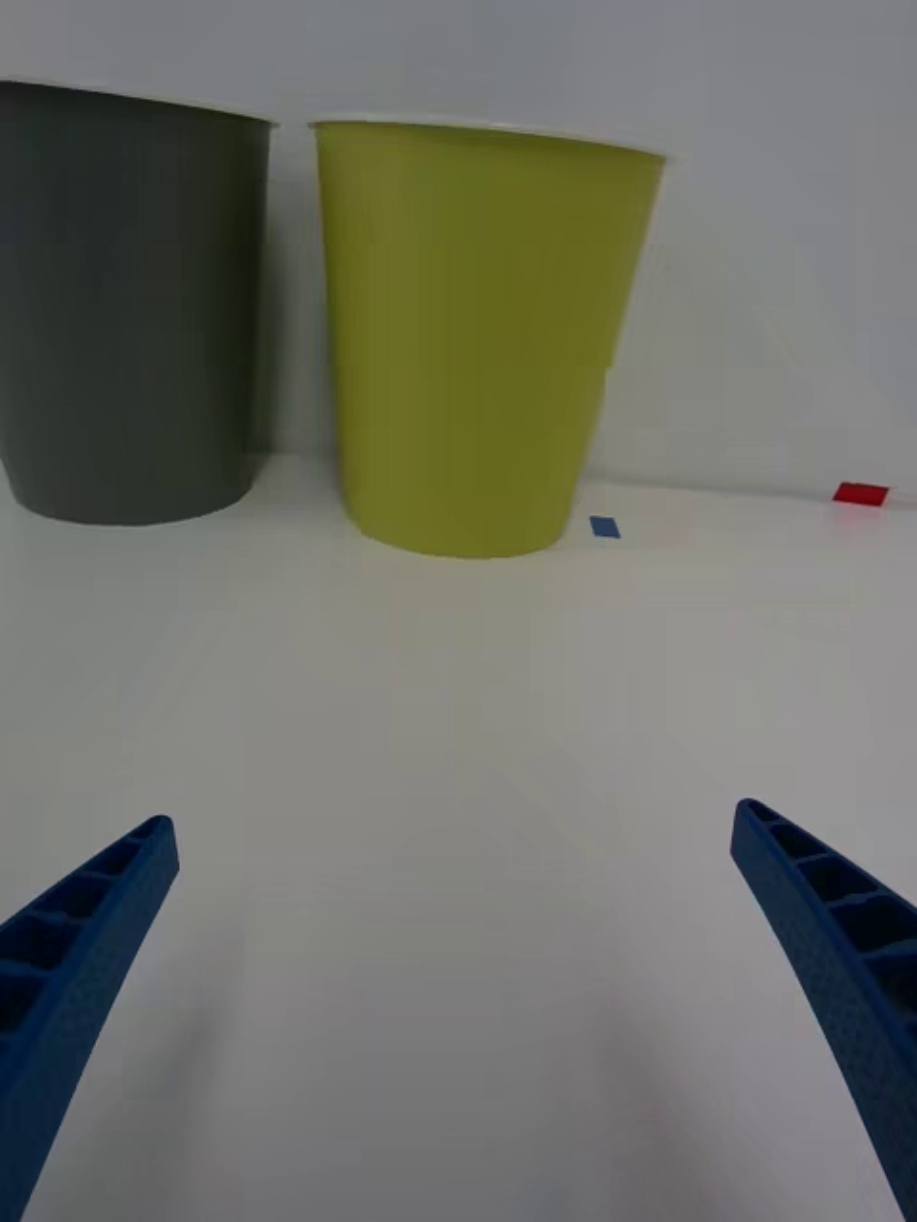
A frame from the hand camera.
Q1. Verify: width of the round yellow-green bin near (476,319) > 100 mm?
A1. yep

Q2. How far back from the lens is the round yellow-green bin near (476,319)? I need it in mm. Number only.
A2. 392

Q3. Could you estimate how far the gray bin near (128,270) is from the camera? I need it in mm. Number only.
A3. 391

